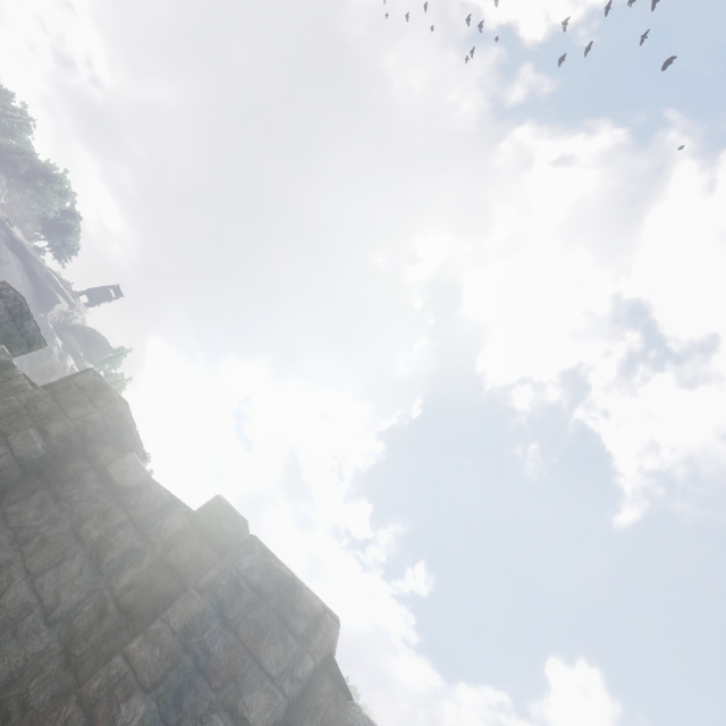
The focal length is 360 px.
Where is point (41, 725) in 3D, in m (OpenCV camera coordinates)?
(-2.32, 2.61, 2.62)

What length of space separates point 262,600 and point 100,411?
3665 mm

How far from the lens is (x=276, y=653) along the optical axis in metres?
3.07

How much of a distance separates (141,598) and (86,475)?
1.98m

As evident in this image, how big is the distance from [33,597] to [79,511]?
95cm

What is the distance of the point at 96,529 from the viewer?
13.8 feet

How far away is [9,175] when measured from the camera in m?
67.1

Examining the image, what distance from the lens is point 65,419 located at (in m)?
5.00

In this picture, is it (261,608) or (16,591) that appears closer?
(261,608)

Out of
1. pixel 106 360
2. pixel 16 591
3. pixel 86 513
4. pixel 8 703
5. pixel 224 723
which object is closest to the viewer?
pixel 224 723

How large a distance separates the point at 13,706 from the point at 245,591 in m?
1.91

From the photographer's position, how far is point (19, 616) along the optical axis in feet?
11.3

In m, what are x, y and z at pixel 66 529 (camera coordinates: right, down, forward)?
(-3.40, 1.91, 4.16)

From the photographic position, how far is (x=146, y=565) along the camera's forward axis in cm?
392

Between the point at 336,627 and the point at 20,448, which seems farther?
the point at 20,448

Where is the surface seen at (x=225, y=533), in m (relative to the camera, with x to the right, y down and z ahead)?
(-1.60, 1.99, 4.23)

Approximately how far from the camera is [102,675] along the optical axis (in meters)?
2.86

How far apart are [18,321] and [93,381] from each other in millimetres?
4182

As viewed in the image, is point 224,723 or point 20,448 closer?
point 224,723

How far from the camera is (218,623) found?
10.5ft

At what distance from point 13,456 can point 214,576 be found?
316 centimetres

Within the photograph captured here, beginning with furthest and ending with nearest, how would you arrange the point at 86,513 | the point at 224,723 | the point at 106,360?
the point at 106,360 → the point at 86,513 → the point at 224,723

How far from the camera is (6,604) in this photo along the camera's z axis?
352 centimetres
